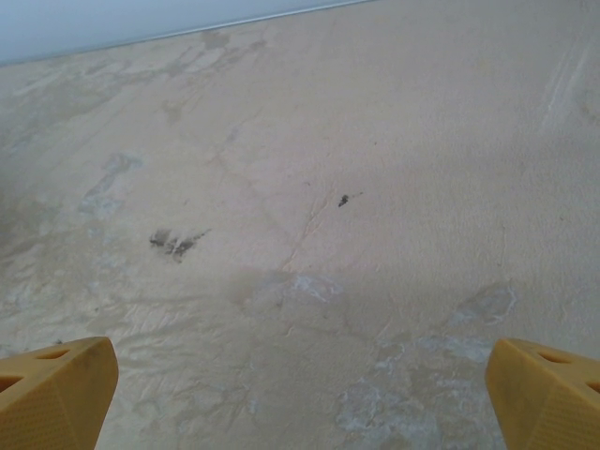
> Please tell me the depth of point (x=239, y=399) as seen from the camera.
6.0 inches
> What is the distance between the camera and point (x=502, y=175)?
8.0 inches
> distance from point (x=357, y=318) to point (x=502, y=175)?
4.6 inches
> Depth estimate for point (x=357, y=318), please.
6.5 inches
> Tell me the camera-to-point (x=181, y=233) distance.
8.4 inches
